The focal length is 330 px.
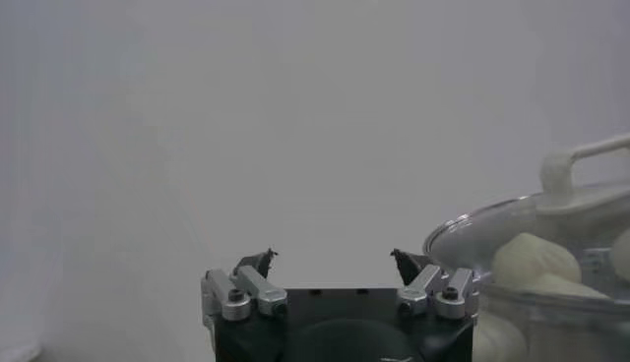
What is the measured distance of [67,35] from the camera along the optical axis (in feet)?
1.583

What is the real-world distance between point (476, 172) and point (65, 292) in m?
0.721

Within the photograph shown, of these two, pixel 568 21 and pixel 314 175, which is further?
pixel 568 21

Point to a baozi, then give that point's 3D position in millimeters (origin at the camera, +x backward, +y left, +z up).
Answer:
(532, 258), at (-301, -203, -67)

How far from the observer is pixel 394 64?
0.574 m

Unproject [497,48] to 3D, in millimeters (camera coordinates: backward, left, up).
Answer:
(-612, -347, 261)

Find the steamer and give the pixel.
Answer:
(566, 294)

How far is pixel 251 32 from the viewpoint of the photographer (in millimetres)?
528

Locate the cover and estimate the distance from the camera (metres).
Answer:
(491, 225), 0.350 metres

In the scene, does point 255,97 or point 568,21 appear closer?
point 255,97

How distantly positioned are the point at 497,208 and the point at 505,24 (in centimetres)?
44.5

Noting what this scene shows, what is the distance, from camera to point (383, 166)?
0.574 metres

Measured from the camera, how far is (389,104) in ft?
1.882

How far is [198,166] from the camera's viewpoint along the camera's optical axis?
520mm

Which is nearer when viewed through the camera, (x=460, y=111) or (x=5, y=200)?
(x=5, y=200)

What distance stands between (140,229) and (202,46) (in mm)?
306

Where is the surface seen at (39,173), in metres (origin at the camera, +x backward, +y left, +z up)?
(-0.483, 0.413, 0.019)

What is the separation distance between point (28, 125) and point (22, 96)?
0.042 m

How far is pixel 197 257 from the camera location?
52.4 cm

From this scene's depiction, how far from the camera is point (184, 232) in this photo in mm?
520
